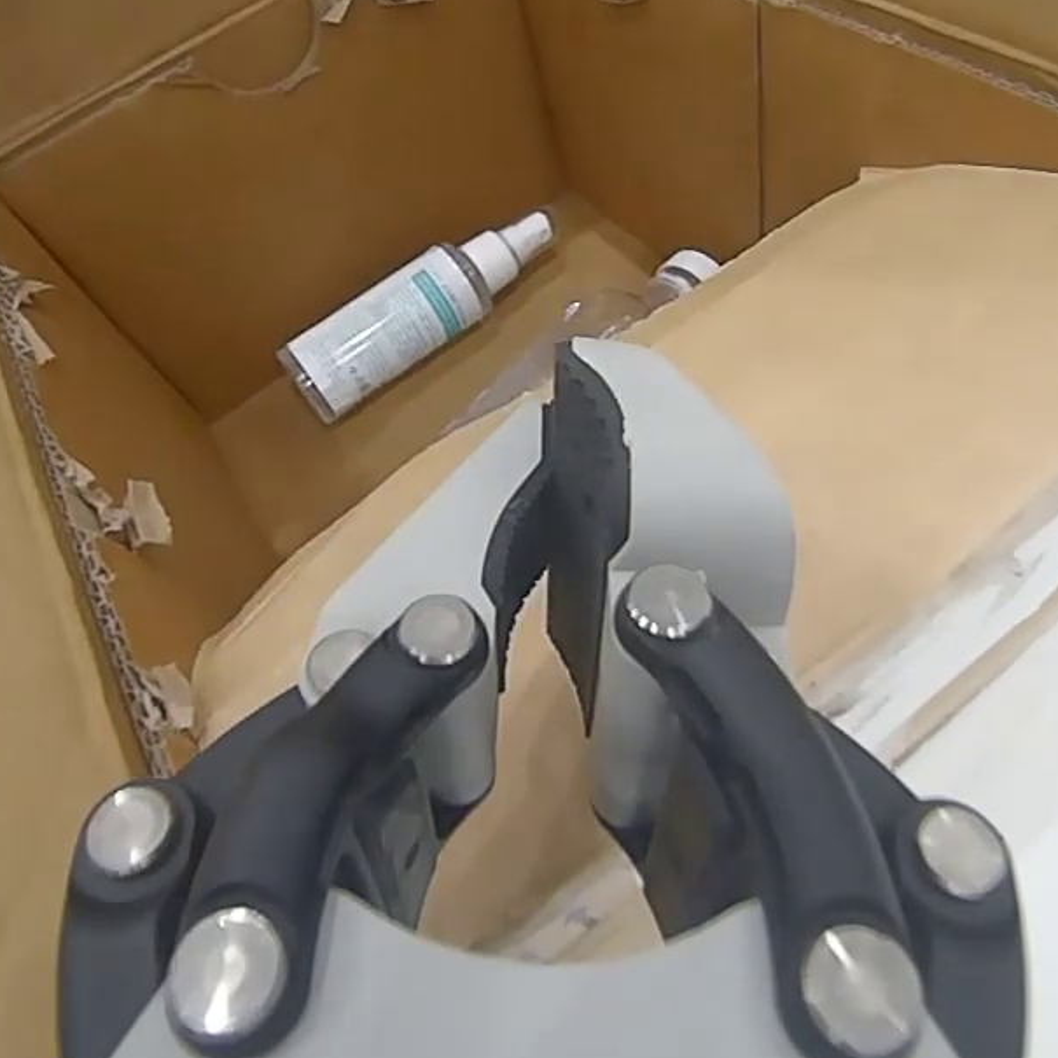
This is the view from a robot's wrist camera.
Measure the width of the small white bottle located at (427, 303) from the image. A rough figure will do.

Somewhere near 4 centimeters.

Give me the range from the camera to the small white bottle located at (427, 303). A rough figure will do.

37 centimeters or so.

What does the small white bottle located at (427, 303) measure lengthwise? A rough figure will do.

Best guess, 14 centimeters.

